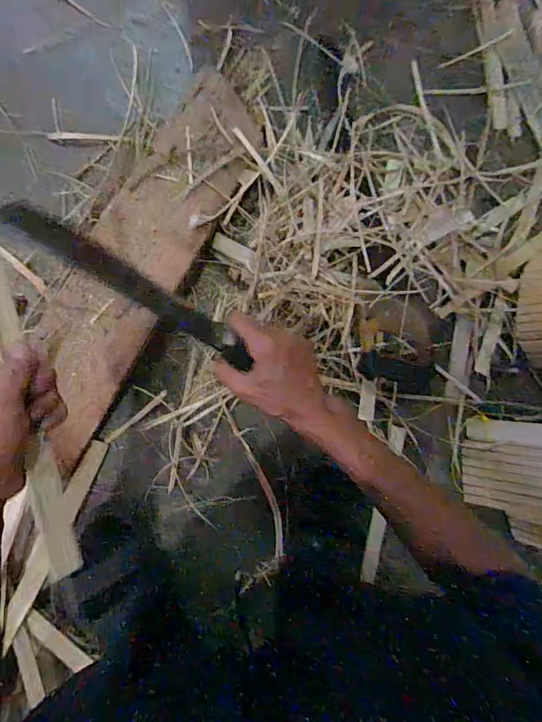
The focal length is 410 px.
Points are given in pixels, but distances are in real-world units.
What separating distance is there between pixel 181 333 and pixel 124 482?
20.8cm

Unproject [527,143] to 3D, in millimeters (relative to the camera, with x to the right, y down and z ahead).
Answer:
(395, -336, 638)

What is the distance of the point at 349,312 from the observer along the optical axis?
0.559 m

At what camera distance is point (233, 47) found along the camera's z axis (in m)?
0.577

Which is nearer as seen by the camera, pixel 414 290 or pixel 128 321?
pixel 128 321

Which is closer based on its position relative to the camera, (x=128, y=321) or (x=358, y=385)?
(x=128, y=321)

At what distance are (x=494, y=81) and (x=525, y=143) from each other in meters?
0.108

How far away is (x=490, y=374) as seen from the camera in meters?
0.600

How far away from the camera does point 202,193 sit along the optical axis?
20.25 inches

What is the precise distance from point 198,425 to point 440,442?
344 mm

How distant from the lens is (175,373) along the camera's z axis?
54.0cm

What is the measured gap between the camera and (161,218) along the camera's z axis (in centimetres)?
50.7

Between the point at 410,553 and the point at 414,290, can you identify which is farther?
the point at 414,290

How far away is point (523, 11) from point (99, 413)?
877 millimetres

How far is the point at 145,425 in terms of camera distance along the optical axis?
1.760 feet

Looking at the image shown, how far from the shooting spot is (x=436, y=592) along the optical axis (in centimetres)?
49.0

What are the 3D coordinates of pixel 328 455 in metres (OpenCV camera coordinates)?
(0.078, 0.130, 0.569)

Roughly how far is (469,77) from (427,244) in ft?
0.980

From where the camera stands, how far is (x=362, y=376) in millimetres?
578

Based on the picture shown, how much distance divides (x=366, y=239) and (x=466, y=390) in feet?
0.853

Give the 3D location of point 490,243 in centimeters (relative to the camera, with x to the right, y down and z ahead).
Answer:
(31.7, -17.0, 60.2)
